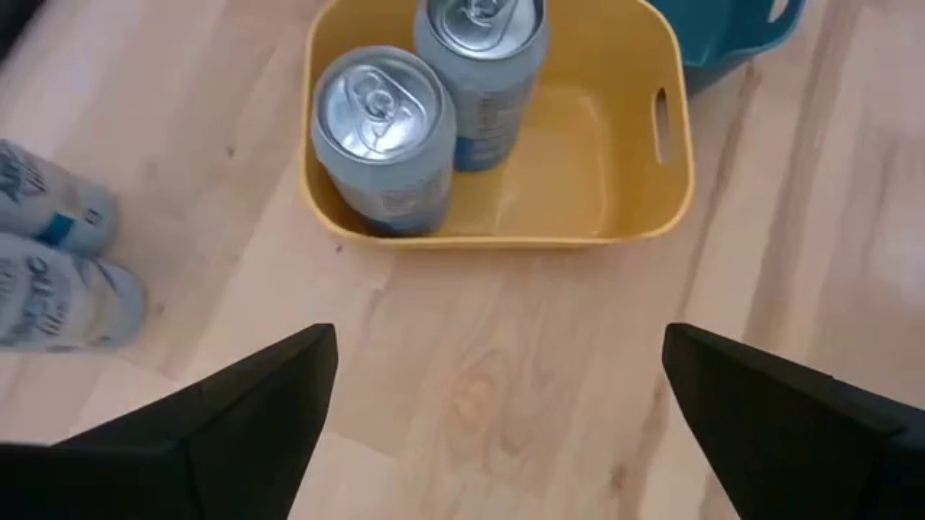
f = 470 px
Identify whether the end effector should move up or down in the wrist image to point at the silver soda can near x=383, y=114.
up

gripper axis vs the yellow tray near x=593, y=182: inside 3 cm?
nope

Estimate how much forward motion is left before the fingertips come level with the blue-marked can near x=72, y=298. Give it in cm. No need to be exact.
about 12 cm

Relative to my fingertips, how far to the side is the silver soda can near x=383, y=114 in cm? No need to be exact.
4 cm to the left

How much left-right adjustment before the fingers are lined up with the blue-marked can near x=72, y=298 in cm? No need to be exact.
21 cm to the left

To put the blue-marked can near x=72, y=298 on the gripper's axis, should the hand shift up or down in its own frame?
down

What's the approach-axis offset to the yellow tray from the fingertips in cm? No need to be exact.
about 23 cm

